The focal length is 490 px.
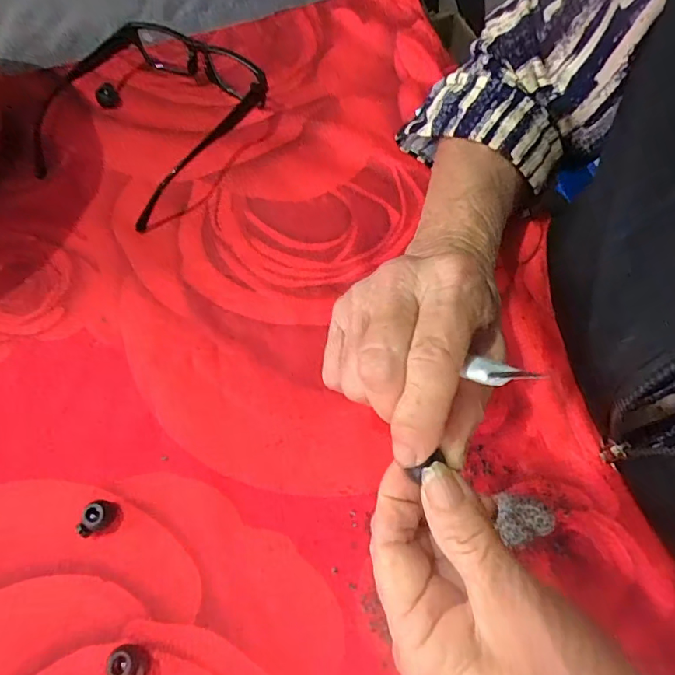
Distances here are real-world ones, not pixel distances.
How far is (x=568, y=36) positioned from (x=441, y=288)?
0.597 ft

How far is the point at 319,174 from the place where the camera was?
34.6 centimetres

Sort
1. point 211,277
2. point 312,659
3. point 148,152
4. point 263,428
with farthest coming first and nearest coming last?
point 148,152, point 211,277, point 263,428, point 312,659

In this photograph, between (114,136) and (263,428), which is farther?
(114,136)

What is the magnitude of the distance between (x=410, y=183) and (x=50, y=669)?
346mm

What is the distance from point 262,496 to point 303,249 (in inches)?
6.25

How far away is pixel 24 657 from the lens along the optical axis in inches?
9.39

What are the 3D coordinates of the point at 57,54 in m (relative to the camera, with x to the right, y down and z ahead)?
(-0.248, -0.250, 0.432)

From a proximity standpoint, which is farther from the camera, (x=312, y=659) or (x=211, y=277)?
(x=211, y=277)

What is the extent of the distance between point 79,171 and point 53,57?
0.156 m

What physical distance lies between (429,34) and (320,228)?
8.02 inches

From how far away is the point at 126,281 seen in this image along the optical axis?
322mm

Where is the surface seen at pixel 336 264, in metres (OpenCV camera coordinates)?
(-0.001, -0.048, 0.318)

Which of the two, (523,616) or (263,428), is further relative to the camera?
(263,428)

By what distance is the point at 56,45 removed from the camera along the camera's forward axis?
426mm

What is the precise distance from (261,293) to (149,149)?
0.154 metres

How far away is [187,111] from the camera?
38.5cm

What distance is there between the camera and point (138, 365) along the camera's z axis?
0.296m

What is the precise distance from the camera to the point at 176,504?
261mm

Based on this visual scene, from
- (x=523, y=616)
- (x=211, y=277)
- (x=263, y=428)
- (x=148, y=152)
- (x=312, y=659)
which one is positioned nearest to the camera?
(x=523, y=616)

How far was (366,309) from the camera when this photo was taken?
0.680 feet

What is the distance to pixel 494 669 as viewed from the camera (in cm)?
16.3

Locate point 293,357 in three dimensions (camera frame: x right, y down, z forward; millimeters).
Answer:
(-27, 12, 295)
